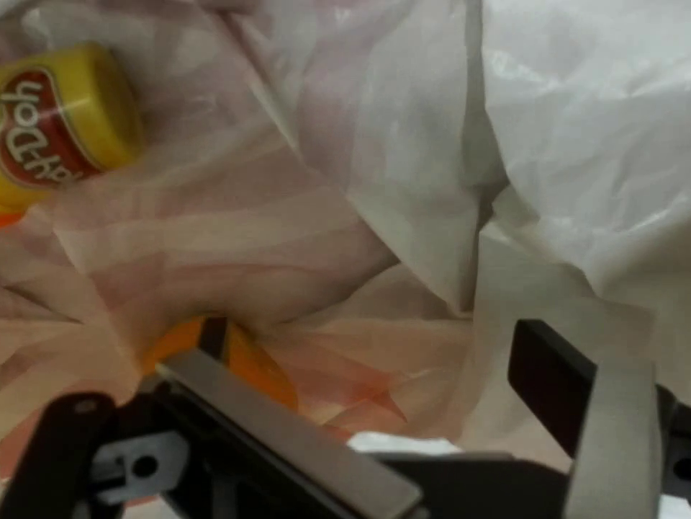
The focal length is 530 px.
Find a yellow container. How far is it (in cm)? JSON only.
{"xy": [17, 134], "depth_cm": 15.0}
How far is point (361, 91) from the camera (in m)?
0.171
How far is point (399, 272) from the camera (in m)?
0.229
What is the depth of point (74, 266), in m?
0.243
